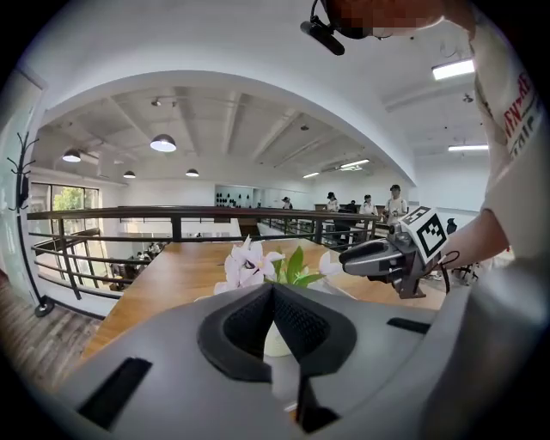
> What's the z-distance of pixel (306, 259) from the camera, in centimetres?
68.2 centimetres or so.
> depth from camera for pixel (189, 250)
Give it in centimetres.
It's roughly 63.2 centimetres from the lens.
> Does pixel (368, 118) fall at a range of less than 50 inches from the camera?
No
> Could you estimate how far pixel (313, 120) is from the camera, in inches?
Somewhere near 127.7 inches.
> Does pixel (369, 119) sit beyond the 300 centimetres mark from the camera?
No
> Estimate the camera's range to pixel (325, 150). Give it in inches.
It's 189.5 inches away.
